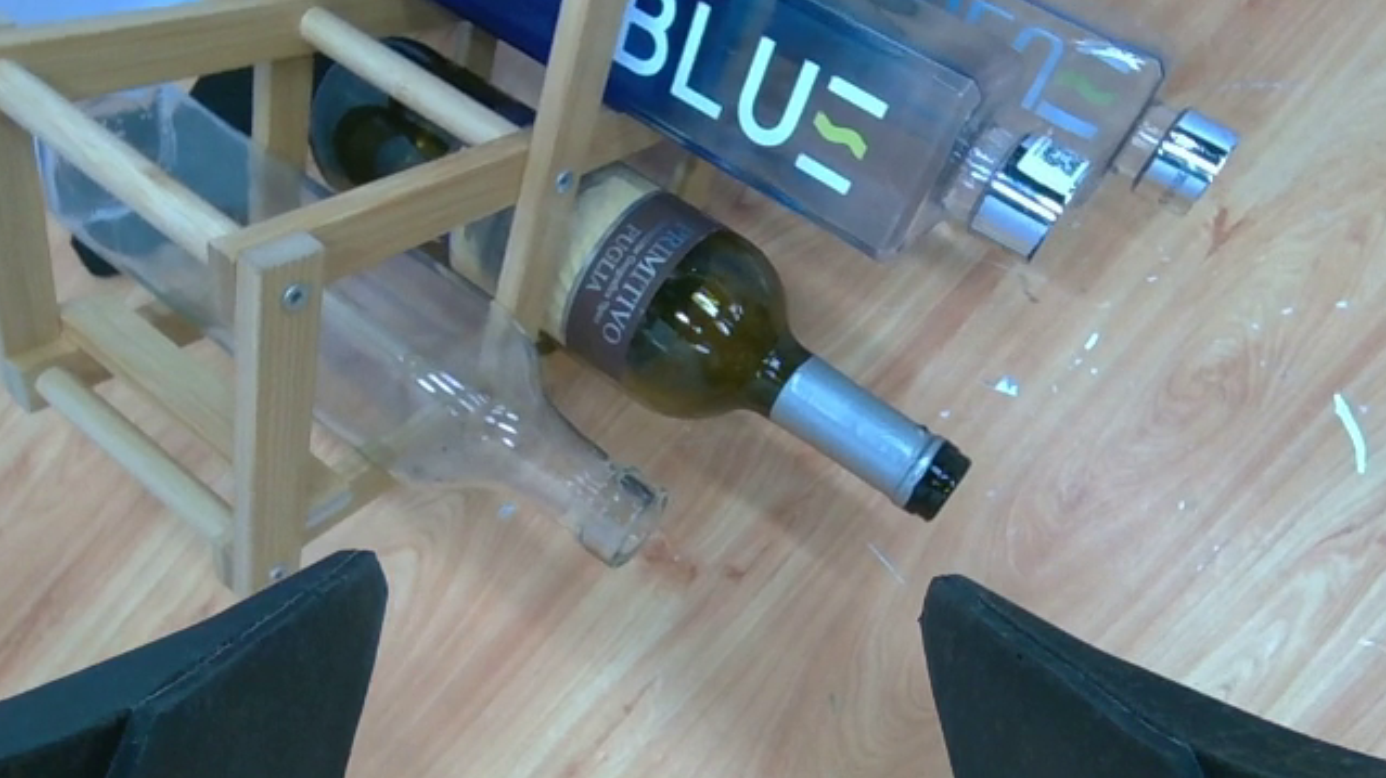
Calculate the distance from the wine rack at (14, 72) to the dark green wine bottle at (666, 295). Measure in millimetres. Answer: 198mm
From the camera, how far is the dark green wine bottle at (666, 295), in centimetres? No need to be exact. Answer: 33cm
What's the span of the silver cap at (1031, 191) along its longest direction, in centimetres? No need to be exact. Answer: 3cm
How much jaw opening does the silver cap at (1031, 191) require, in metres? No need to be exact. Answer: 0.02m
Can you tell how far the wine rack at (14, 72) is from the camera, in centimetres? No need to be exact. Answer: 24cm
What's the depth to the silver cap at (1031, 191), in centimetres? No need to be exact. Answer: 27cm
